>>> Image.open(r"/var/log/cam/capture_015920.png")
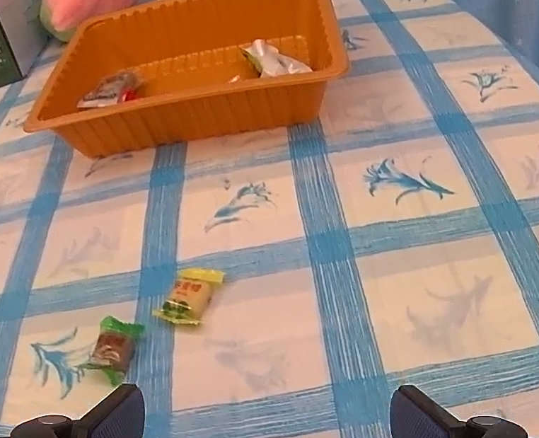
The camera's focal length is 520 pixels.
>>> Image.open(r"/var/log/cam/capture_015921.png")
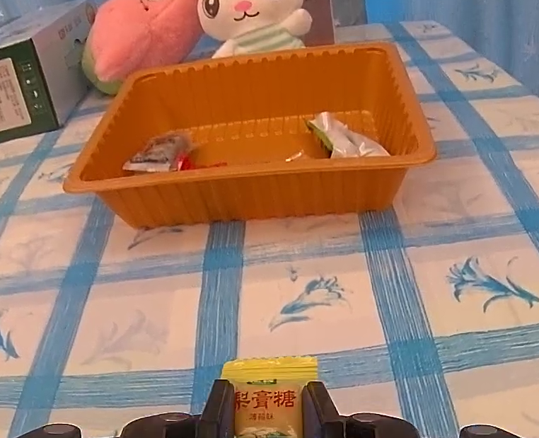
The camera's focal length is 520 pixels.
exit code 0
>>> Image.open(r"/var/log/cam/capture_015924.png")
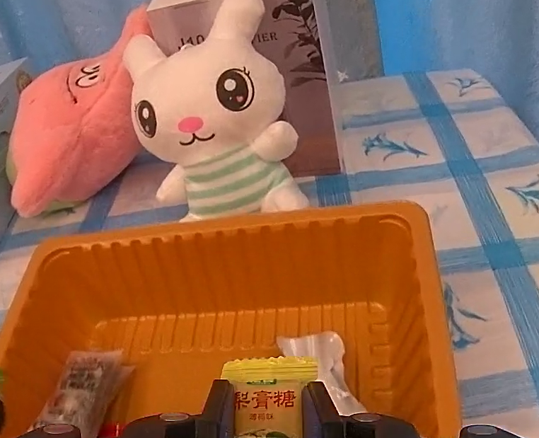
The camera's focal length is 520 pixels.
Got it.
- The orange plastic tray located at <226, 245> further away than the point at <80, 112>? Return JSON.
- {"answer": false}
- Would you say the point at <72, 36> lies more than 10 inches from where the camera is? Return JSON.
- {"answer": true}
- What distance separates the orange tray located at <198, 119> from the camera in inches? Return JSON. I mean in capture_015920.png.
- {"answer_in": 16.8}
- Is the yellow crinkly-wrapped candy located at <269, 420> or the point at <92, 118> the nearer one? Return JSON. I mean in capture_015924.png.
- {"answer": "yellow crinkly-wrapped candy located at <269, 420>"}
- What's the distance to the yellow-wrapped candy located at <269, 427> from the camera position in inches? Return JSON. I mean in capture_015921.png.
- {"answer_in": 4.8}
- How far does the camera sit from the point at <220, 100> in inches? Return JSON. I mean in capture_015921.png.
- {"answer_in": 20.9}
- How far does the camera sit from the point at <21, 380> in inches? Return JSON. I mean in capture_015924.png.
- {"answer_in": 11.8}
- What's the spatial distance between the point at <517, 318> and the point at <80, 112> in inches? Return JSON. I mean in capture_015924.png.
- {"answer_in": 16.0}
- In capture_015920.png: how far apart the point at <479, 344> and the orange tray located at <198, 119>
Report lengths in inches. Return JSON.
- {"answer_in": 11.0}
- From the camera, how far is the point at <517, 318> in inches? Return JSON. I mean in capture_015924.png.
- {"answer_in": 12.5}
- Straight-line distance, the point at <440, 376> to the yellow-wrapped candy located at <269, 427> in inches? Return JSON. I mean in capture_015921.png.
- {"answer_in": 7.2}
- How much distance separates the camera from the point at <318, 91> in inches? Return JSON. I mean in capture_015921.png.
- {"answer_in": 20.4}
